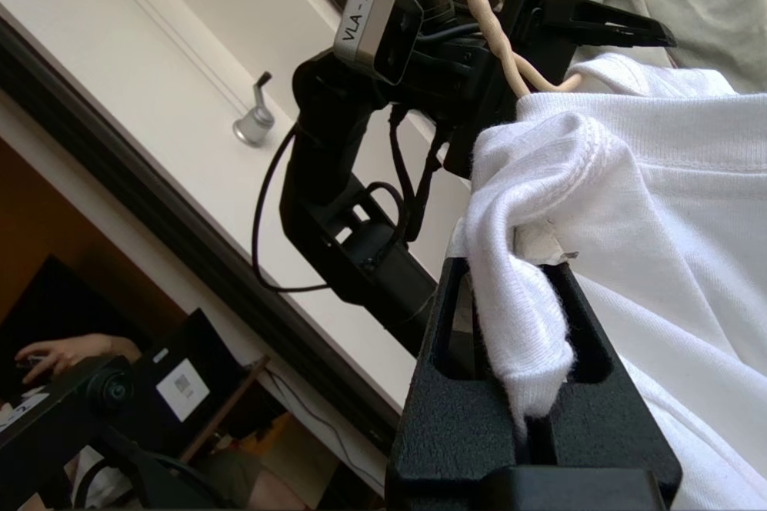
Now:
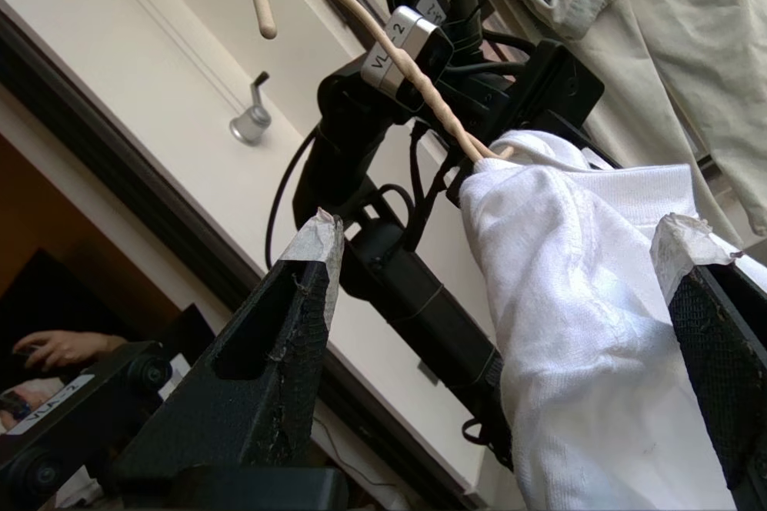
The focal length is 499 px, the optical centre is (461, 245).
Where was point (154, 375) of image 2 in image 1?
[117, 392]
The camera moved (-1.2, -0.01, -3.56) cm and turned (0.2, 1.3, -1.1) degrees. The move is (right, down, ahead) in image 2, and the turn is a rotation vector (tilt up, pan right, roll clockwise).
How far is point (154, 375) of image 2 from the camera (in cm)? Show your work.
Same point in image 1: (117, 392)
Lens distortion: small
Corrected for the turn = (117, 392) rotated by (-0.2, -1.3, 1.1) degrees = (97, 389)
Parallax in x = 97 - 154 = -57 px
Pixels from centre = 97 - 461 = -364 px
Depth = (focal length · move right - pixels from centre · move ahead) / parallax = (499 · (-1.2) - (-364) · (-3.56)) / (-57) = (-598.8 - 1295.84) / (-57) = -1894.64 / (-57) = 33.2 cm
